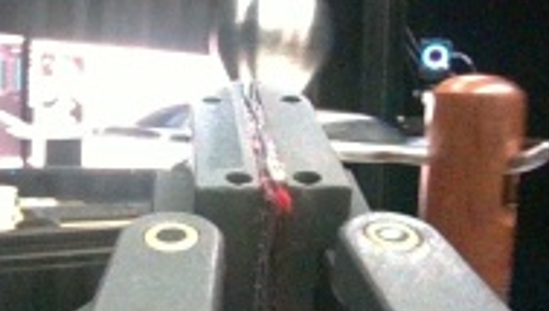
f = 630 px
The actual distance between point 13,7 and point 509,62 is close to 1.39 metres.
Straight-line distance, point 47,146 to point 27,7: 0.57 metres.
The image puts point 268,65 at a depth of 0.16 metres.
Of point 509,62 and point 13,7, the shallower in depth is point 509,62.
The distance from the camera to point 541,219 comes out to 1.36 metres.
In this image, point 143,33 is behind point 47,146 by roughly 0.56 metres.
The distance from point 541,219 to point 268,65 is 1.32 metres.
